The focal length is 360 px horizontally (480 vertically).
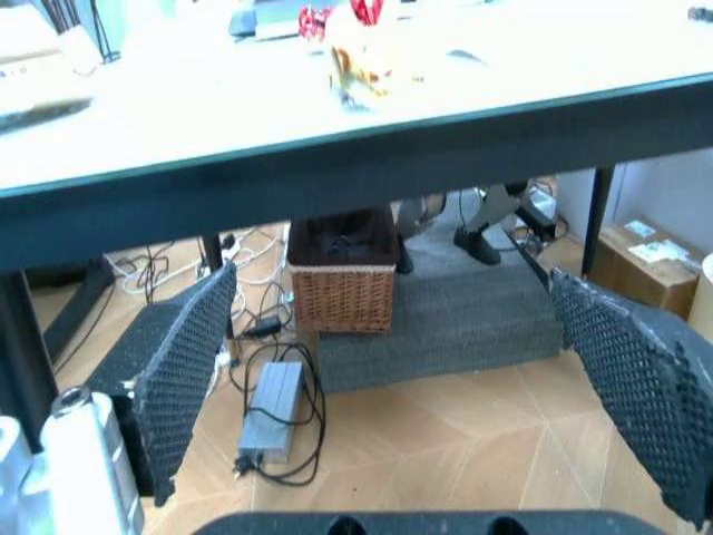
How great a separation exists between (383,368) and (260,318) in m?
0.56

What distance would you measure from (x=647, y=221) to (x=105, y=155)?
158.2 cm

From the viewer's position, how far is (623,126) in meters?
0.24

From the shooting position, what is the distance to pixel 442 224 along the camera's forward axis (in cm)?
156.4

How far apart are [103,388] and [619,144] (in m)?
0.31

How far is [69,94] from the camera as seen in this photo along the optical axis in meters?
0.34

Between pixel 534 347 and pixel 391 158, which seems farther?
pixel 534 347

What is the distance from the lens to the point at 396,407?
3.535 ft

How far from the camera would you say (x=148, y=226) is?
236 mm

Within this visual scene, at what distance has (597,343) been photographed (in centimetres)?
8.2

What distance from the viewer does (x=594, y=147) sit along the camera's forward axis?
0.811 feet

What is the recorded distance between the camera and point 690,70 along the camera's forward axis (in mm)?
236

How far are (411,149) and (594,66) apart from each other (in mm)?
157

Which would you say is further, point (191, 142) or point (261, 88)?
point (261, 88)

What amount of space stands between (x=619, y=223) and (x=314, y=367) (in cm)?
114.2

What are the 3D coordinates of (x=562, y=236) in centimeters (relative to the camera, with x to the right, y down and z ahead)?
(94.7, -9.7, 163.5)

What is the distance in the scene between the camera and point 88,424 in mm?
50

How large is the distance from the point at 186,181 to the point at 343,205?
100 mm

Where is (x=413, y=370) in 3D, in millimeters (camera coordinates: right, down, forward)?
(187, 247, 1130)

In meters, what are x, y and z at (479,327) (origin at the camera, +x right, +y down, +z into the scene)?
(0.388, 0.143, 1.113)

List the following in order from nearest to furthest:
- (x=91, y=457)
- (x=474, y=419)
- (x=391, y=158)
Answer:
1. (x=91, y=457)
2. (x=391, y=158)
3. (x=474, y=419)

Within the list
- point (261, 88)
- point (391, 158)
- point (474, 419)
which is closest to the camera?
point (391, 158)
